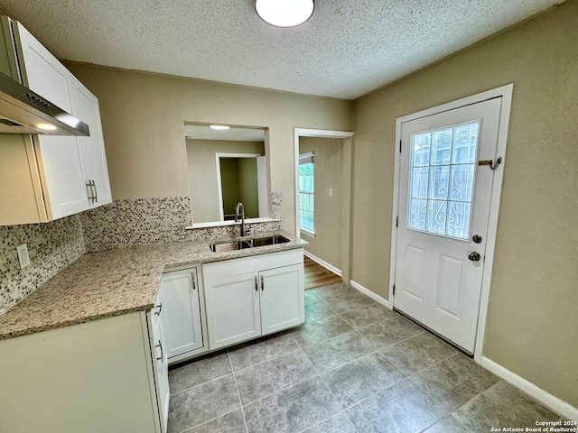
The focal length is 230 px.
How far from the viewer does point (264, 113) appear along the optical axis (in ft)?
7.95

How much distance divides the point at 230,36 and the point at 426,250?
2.31 metres

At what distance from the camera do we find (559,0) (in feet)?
4.14

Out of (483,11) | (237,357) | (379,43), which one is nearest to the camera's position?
(483,11)

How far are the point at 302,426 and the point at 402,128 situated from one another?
250cm

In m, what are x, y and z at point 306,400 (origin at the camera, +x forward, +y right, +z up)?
(1.55, 0.12, -1.23)

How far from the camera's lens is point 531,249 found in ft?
4.91

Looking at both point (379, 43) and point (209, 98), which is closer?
point (379, 43)

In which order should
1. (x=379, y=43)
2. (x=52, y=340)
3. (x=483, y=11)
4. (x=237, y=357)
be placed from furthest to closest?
(x=237, y=357) > (x=379, y=43) > (x=483, y=11) > (x=52, y=340)

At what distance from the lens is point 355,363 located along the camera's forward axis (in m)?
1.85

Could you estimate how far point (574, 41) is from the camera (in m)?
1.27

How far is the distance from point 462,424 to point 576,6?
241 centimetres

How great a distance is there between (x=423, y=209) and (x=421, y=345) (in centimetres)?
119

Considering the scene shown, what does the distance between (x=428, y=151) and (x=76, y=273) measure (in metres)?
2.83

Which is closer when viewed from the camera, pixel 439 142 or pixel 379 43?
pixel 379 43

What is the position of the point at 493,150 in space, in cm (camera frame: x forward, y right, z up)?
(161, 142, 46)

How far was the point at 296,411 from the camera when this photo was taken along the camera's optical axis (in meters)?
1.48

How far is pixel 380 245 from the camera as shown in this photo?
8.69 ft

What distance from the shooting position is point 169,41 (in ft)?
5.10

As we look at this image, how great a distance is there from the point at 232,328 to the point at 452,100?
2.58 metres

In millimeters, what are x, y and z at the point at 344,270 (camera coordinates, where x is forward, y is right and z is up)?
(3270, 780, -755)

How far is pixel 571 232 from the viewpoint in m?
1.33

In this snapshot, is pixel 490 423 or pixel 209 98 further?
pixel 209 98
